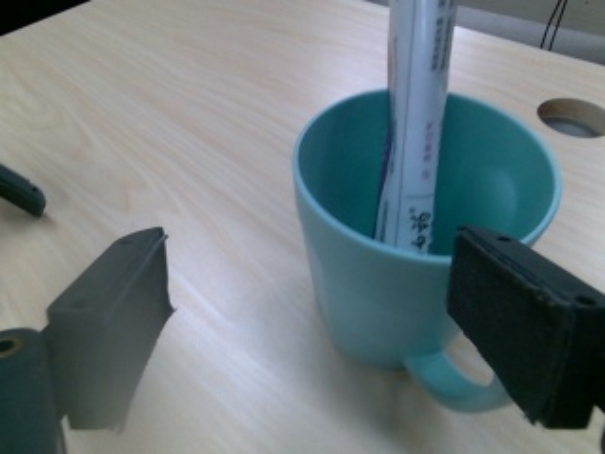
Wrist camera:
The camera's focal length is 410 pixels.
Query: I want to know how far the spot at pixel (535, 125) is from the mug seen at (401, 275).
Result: 25.2 cm
